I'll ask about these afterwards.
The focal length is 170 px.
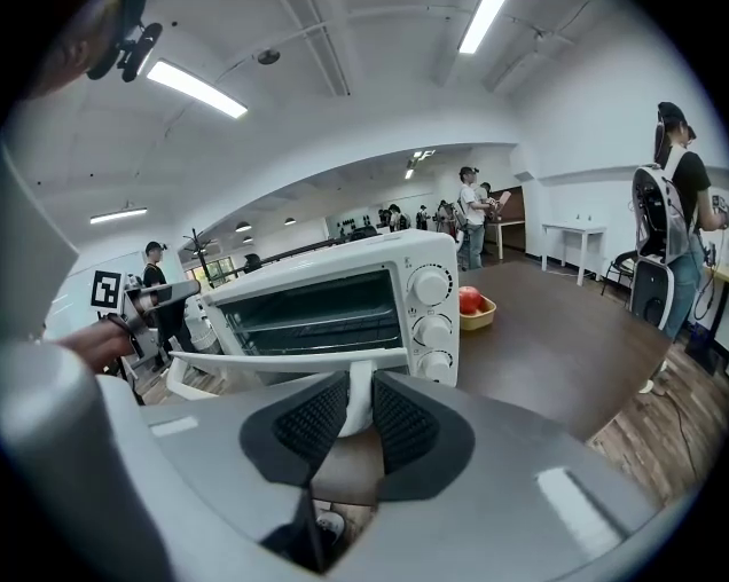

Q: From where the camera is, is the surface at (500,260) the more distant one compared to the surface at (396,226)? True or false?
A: False.
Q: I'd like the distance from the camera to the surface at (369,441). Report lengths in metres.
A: 0.23 meters.
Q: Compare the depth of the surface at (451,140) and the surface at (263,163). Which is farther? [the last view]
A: The surface at (263,163).
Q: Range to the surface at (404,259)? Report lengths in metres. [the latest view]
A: 0.19 meters.
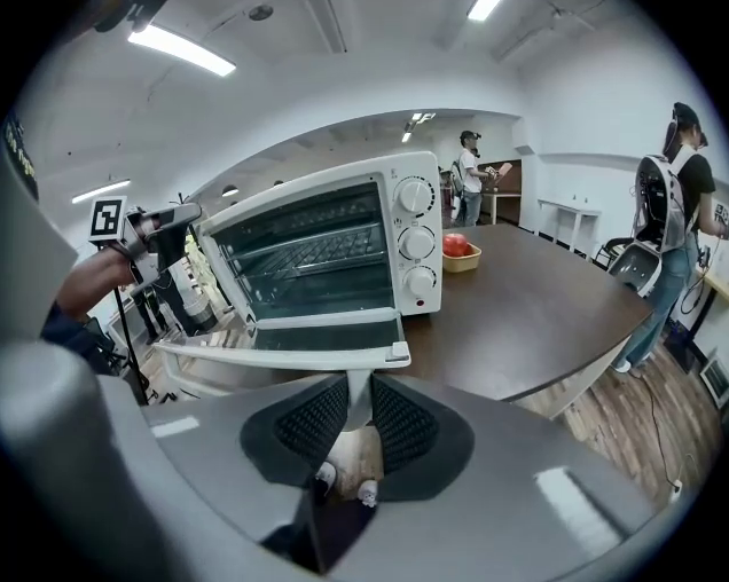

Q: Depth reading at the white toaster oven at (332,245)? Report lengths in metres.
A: 0.27 meters.
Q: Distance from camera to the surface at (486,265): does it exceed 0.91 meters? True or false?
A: False.
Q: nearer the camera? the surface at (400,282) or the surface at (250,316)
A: The surface at (400,282).
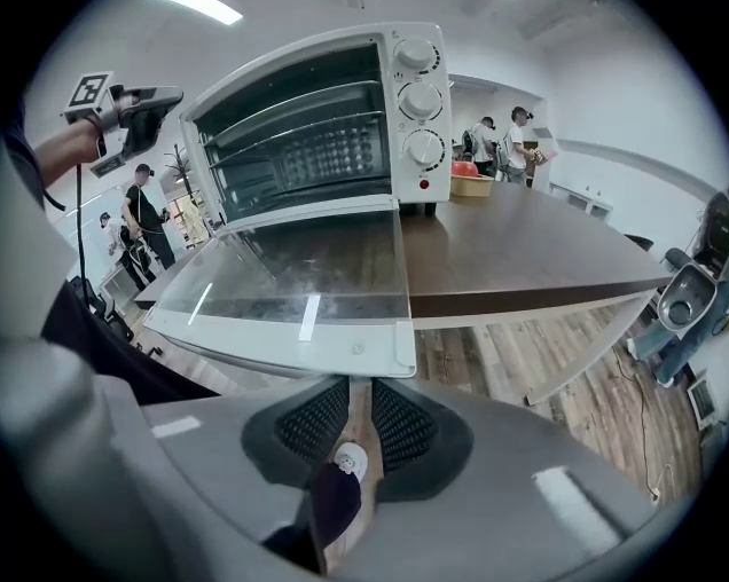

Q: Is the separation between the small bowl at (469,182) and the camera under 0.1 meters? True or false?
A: False.
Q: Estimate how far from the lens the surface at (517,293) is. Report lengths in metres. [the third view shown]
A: 0.11 meters.
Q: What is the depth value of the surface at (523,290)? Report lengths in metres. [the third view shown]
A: 0.11 meters.
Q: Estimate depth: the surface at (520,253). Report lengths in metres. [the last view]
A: 0.15 meters.
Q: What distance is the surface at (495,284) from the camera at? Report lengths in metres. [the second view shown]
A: 0.37 meters.
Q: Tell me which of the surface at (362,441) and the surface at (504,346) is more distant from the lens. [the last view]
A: The surface at (504,346).
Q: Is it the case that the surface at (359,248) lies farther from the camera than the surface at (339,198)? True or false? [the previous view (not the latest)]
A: True.
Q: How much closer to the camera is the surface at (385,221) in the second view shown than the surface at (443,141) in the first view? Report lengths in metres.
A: 1.84 meters.
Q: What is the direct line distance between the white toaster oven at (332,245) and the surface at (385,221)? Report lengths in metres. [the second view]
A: 0.09 meters.
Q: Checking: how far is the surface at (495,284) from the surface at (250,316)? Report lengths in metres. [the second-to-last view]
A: 0.60 meters.
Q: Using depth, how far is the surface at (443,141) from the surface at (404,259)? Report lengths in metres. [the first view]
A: 3.23 meters.
